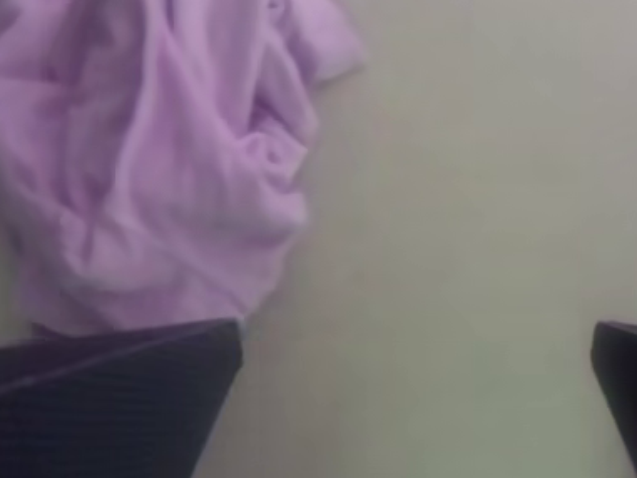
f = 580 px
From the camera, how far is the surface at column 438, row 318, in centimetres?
24.8 cm.
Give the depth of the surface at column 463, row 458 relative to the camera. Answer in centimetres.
24.3 cm.
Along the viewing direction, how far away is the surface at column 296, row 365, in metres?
0.258 m.
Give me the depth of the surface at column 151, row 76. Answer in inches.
8.2 in.
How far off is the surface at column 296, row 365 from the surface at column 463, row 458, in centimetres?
8.7 cm.
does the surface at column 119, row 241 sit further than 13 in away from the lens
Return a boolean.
False
